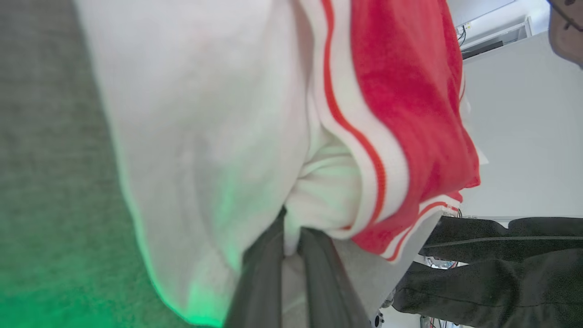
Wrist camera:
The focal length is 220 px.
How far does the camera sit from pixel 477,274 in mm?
It's about 586mm away.
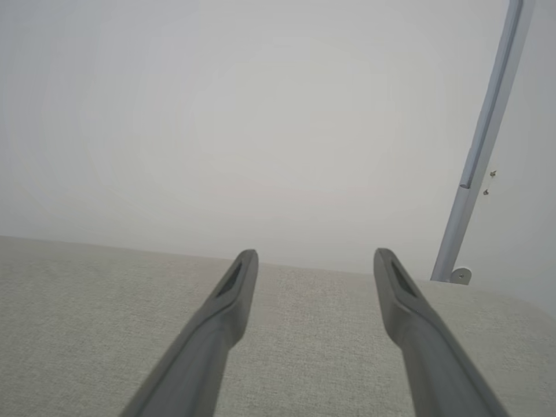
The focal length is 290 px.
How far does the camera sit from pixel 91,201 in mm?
It's about 624mm away.
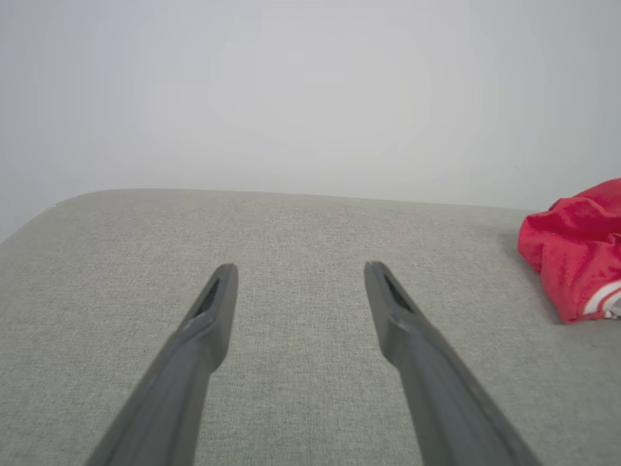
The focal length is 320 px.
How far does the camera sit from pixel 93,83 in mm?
It's about 479mm away.
